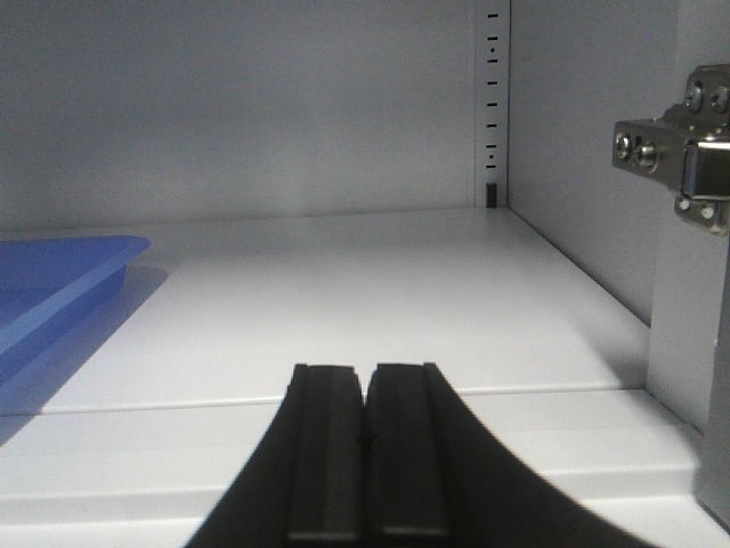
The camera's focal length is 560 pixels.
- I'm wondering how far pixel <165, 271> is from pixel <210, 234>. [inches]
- Roughly 3.6 inches.
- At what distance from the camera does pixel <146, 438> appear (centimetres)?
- It's roughly 25.1 centimetres from the lens.
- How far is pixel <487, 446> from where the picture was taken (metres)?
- About 0.082 metres.
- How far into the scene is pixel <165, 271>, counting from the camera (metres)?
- Looks like 0.445 metres.
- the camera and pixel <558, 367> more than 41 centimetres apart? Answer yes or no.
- No
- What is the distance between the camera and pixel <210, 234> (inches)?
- Its depth is about 20.9 inches.
